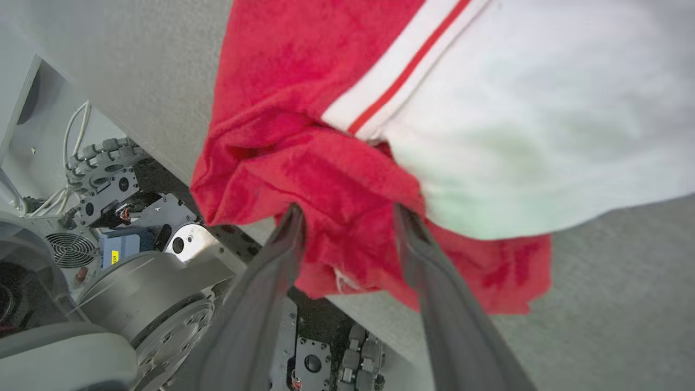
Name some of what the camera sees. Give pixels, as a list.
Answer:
- garment (322, 106)

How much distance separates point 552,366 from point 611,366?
0.022 m

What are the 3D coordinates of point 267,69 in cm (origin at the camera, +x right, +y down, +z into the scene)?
(-4.0, -6.3, 13.4)

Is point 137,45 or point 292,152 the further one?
point 137,45

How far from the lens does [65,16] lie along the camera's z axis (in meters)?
0.206

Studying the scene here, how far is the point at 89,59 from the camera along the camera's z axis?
201 millimetres

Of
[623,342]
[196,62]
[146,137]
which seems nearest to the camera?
[623,342]

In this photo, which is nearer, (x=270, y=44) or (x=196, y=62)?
(x=270, y=44)

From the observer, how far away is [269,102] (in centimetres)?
12.7

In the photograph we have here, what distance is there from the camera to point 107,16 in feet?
0.606

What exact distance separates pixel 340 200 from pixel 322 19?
0.088 meters

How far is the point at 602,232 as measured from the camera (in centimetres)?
10.2

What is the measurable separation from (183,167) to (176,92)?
51mm

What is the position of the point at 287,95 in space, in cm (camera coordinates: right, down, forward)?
(-2.8, -4.7, 12.6)

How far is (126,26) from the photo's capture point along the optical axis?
0.588 ft

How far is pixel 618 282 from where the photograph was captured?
0.100 meters

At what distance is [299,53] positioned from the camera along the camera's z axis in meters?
0.131

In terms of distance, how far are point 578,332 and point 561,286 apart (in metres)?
0.021
